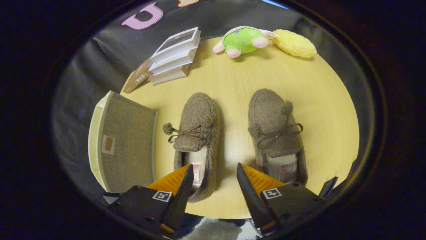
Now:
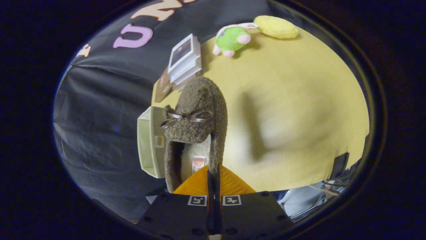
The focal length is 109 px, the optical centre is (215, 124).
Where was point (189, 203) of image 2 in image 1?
on the gripper
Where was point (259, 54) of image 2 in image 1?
[266, 64]
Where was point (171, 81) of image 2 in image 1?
[149, 69]
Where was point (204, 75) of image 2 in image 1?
[192, 72]
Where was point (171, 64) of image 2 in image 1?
[159, 50]
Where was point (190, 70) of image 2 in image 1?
[178, 60]
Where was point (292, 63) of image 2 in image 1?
[300, 83]
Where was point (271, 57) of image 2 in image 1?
[279, 71]
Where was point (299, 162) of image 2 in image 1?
hidden
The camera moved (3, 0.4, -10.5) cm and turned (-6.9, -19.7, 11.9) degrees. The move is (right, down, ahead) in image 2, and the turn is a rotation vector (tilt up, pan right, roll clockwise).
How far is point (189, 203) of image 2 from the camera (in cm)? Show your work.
Same point in image 1: it moves with the camera, so can't triangulate
Depth ≈ 5.7 cm
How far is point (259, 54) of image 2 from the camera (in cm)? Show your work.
Same point in image 1: (266, 64)
Lens distortion: too large to triangulate
Depth ≈ 27.9 cm
